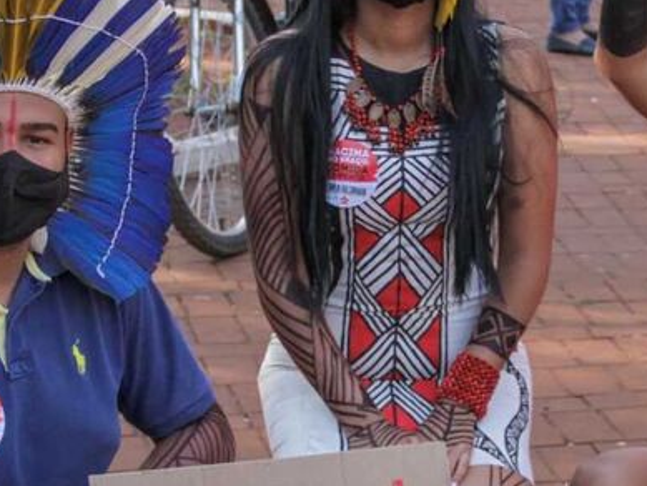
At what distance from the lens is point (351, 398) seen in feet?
12.8

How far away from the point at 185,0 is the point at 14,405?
3003 mm

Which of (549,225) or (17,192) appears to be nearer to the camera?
(17,192)

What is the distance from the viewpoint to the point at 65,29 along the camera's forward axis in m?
3.20

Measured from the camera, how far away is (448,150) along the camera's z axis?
12.9 ft

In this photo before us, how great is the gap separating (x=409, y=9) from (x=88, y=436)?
121 cm

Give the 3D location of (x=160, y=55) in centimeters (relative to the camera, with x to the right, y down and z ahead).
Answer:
(-28, -32, 334)

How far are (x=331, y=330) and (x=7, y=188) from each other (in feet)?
3.45

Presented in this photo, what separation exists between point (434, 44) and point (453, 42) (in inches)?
2.0

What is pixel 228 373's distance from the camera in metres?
5.24

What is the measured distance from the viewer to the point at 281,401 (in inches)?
158

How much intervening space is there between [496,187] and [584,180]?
124 inches

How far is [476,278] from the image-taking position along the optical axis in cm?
401

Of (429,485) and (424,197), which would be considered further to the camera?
(424,197)

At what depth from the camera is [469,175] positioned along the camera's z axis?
3904 millimetres

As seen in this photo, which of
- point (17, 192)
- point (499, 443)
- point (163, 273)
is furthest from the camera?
point (163, 273)

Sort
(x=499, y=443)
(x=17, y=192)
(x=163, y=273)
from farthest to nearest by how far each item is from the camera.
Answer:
(x=163, y=273) → (x=499, y=443) → (x=17, y=192)

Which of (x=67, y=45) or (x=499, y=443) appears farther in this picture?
(x=499, y=443)

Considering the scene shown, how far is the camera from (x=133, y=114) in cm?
335

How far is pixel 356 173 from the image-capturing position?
3.93m

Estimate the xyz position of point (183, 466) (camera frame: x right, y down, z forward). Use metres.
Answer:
(-0.24, 0.38, 3.27)

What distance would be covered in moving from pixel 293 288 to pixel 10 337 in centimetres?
91

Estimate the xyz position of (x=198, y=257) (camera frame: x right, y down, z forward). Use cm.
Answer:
(-40, 5, 622)
